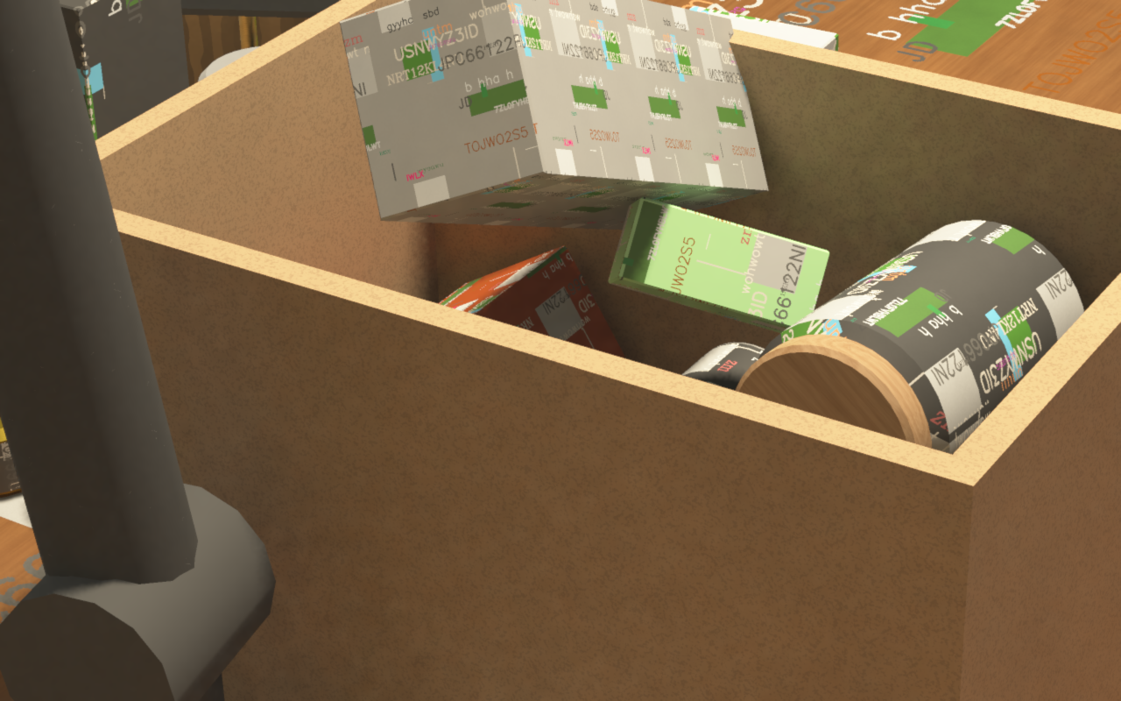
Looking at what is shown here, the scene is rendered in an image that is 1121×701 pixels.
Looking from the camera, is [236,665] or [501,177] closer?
[501,177]

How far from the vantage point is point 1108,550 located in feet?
3.02

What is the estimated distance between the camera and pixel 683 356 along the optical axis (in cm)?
115.1

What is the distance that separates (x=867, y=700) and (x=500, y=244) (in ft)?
1.28

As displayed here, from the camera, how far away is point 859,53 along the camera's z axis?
1595 mm

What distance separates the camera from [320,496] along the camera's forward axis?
3.085 feet

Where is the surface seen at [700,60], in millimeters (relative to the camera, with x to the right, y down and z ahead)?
(54, -112, 1036)

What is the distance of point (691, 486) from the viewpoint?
84.4 centimetres

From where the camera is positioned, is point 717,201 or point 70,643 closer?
point 70,643

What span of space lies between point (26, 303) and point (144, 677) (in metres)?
0.13

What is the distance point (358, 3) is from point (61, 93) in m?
0.31

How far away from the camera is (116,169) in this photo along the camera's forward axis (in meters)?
0.99

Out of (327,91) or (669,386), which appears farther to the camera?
(327,91)

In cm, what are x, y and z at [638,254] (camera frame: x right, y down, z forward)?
(2.9, -3.5, 98.8)

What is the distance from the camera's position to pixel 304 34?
1083 millimetres

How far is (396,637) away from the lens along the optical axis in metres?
0.95

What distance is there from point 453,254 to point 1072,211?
0.993 feet
